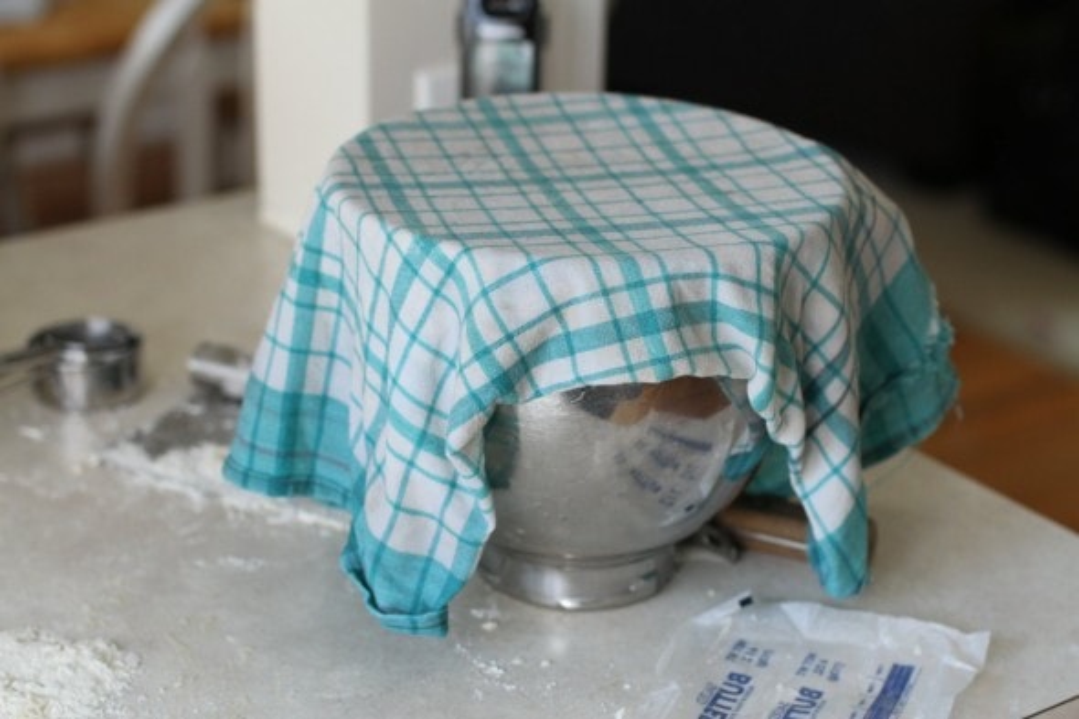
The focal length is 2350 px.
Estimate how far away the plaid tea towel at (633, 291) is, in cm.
109.5
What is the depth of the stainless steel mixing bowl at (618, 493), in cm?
109.3
